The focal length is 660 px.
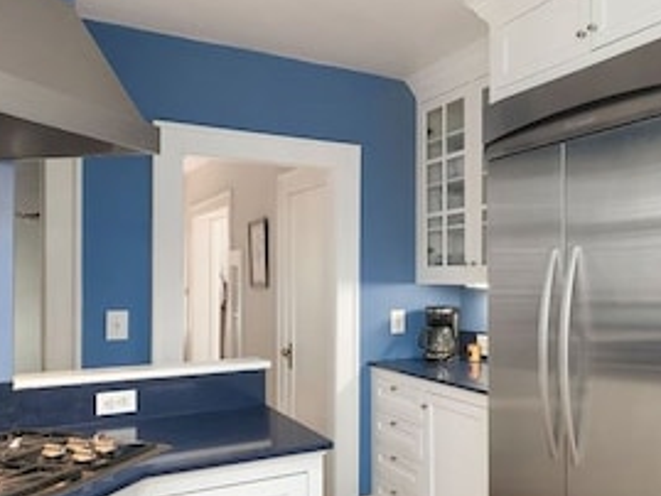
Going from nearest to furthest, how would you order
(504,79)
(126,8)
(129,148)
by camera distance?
1. (129,148)
2. (504,79)
3. (126,8)

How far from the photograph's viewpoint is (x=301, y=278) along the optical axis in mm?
4154

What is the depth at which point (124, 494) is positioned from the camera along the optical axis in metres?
1.60

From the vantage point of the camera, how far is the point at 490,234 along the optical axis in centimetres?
246

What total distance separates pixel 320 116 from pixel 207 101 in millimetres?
606

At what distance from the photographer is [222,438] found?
1890 mm

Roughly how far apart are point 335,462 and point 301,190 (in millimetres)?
1625

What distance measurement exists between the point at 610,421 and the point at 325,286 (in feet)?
6.99

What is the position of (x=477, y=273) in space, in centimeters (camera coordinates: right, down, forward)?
(75, 13, 321)

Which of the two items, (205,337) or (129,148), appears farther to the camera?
(205,337)

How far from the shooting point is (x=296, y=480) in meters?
1.80

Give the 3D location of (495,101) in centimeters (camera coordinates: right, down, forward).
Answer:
(65, -56, 251)

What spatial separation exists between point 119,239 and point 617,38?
2.35 m

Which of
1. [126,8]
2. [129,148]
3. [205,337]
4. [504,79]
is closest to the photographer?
[129,148]

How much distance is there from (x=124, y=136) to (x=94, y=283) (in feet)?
5.36

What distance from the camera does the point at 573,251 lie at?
2.03m

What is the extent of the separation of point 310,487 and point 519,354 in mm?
903

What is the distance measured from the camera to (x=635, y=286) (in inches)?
70.8

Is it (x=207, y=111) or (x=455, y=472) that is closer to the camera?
(x=455, y=472)

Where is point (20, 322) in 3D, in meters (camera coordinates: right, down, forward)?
(-1.43, 0.36, 3.40)

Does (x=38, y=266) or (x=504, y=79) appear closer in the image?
(x=504, y=79)

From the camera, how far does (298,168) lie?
3.94m

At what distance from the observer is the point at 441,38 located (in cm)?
322
